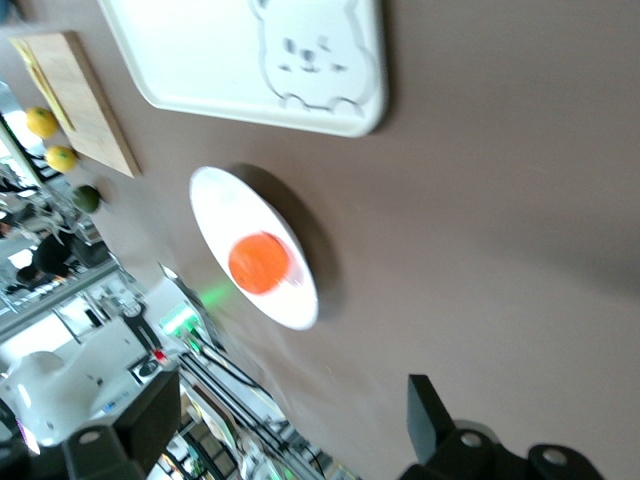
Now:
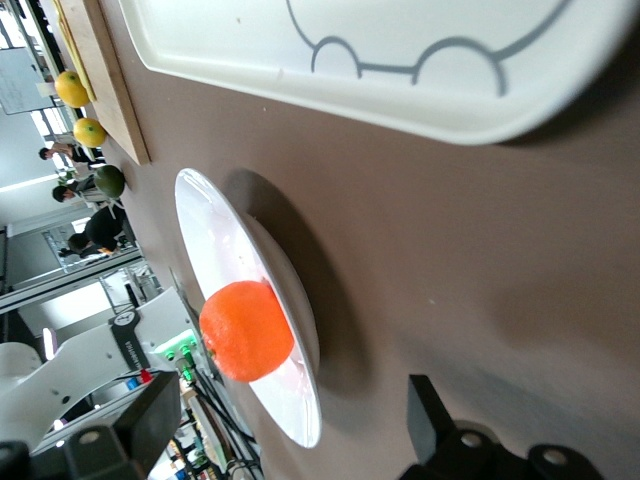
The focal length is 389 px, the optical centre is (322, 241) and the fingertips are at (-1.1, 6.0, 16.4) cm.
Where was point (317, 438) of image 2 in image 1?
[313, 318]
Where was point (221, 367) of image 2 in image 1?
[248, 288]
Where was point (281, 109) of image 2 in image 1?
[266, 128]
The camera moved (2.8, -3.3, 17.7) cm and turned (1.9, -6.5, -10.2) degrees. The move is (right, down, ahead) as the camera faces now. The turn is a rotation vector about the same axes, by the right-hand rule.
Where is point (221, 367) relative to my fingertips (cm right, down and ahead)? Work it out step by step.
In image 1: (248, 288)
Lens distortion: small
Corrected for the turn = (248, 288) rotated by (-1.9, 6.5, 10.2) degrees = (284, 290)
Shift in y = 290 - 367 = -77 px
Pixels from centre = 290 - 241 = 49 px
Depth = (focal length * move down - pixels from centre * move ahead) / shift = (389 * (-3.3) - 49 * 17.7) / (-77) = (-1283.7 - 867.3) / (-77) = -2151 / (-77) = 27.9 cm
Right of the camera = (x - centre x) * depth / focal length = (221 - 322) * 27.9 / 389 = -7.2 cm
Down from the camera = (y - centre y) * depth / focal length = (367 - 241) * 27.9 / 389 = 9.0 cm
From the fingertips = (right, down, depth) - fingertips = (-7.2, 9.0, 27.9) - (-1.1, 6.0, 16.4) = (-6.1, 3.0, 11.5) cm
Between the fingers? no
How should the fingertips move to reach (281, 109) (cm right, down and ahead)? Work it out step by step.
In image 1: (266, 128)
Lens distortion: small
Corrected for the turn = (266, 128) rotated by (-1.9, 6.5, 10.2) degrees = (330, 138)
Shift in x = 330 - 281 = 49 px
Pixels from centre = 330 - 322 = 8 px
Depth = (focal length * move right - pixels from centre * move ahead) / shift = (389 * 2.8 - 8 * 17.7) / 49 = (1089.2 - 141.6) / 49 = 947.6 / 49 = 19.3 cm
Right of the camera = (x - centre x) * depth / focal length = (281 - 322) * 19.3 / 389 = -2.0 cm
Down from the camera = (y - centre y) * depth / focal length = (109 - 241) * 19.3 / 389 = -6.5 cm
From the fingertips = (right, down, depth) - fingertips = (-2.0, -6.5, 19.3) - (-1.1, 6.0, 16.4) = (-0.9, -12.5, 2.9) cm
Between the fingers? no
